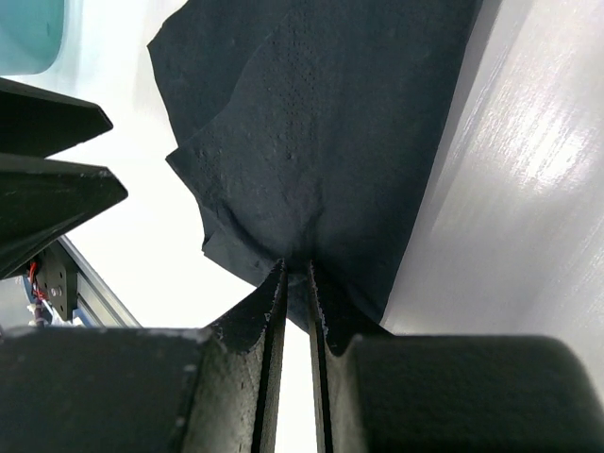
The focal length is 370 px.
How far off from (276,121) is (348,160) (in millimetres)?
35

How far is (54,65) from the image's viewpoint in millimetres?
284

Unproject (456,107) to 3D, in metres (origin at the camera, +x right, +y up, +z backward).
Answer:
(0.045, 0.035, -0.107)

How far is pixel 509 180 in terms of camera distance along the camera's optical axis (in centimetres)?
10.2

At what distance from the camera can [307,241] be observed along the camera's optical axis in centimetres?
14.5

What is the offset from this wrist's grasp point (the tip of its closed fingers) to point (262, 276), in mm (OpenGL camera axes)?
(-15, -4, -16)

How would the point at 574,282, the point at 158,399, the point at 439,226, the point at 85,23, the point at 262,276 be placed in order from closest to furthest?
the point at 158,399 → the point at 574,282 → the point at 439,226 → the point at 262,276 → the point at 85,23

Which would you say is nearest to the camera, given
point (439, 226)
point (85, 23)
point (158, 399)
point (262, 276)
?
point (158, 399)

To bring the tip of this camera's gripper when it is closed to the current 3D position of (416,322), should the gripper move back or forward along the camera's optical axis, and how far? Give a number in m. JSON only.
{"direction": "back", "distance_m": 0.020}

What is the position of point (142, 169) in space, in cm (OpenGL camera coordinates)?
(-10.1, 3.6, -23.1)

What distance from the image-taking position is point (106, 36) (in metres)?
0.23

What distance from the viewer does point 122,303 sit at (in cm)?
29.6

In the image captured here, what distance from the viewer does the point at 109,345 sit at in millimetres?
33

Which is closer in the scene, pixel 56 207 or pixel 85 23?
pixel 56 207

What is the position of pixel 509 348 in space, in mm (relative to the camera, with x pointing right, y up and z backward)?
(19, -11, -33)

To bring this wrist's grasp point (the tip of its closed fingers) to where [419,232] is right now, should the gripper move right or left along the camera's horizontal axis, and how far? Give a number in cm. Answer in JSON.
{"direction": "right", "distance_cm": 4.1}

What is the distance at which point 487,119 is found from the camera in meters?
0.10

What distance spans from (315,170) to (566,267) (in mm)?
83

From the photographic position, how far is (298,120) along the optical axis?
5.39 inches

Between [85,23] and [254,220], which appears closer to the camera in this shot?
[254,220]

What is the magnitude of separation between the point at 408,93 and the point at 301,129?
0.137 ft

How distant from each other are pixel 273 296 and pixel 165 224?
0.14m

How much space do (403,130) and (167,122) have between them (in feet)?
0.46

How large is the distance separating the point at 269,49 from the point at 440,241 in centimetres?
9.3

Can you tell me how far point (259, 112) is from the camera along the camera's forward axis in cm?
14.5

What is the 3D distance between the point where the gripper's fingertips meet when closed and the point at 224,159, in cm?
5.6

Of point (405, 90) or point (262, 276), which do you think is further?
point (262, 276)
